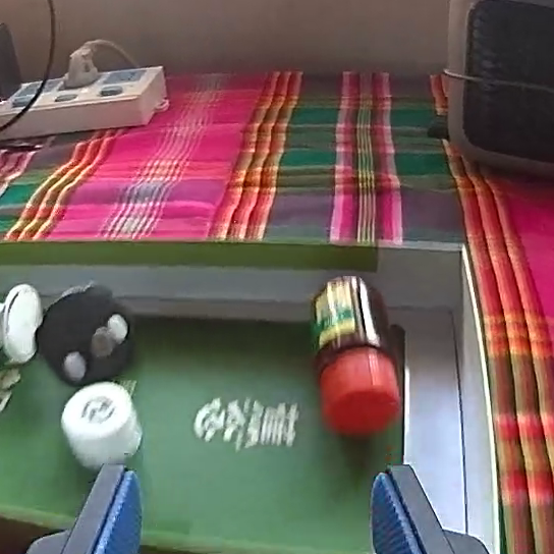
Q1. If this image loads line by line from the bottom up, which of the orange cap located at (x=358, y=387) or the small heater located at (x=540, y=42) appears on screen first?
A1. the orange cap

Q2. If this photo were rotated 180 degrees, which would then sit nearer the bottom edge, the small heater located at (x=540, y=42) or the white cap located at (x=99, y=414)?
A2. the small heater

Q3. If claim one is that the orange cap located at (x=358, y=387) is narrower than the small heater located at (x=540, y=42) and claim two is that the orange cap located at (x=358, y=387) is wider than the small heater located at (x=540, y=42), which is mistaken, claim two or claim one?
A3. claim two

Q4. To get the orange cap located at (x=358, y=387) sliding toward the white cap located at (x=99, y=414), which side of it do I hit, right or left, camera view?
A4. right

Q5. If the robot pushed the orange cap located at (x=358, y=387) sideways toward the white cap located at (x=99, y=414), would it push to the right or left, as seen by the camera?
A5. left

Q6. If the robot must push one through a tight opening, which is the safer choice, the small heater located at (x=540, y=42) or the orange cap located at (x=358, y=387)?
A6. the orange cap

